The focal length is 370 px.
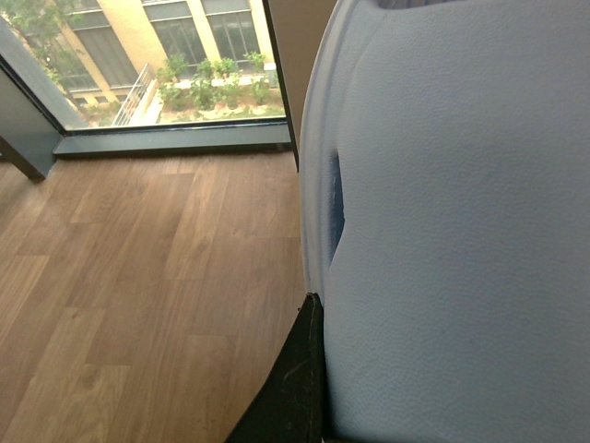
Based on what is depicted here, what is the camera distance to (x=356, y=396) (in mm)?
67

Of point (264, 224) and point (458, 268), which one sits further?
point (264, 224)

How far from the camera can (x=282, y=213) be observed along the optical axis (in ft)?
2.826

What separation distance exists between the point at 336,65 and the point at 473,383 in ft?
0.231

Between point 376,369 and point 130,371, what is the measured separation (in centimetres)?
73.7

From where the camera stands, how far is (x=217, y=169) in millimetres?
1004

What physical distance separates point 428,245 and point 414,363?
21 millimetres

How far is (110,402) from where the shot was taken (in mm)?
654

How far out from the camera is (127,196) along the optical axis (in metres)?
0.989

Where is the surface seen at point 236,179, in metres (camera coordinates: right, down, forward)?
(-0.152, -0.123, 0.964)

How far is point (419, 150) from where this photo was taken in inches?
2.64

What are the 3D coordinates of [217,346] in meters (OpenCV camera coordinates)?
(-0.144, 0.223, 0.683)

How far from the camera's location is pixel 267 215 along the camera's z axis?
2.836ft

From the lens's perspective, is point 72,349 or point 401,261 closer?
point 401,261

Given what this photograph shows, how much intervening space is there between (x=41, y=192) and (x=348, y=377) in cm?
124.3

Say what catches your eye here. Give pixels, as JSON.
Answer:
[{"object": "window", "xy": [167, 65]}]

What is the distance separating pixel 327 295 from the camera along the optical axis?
0.078 meters

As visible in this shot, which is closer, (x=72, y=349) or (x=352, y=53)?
(x=352, y=53)
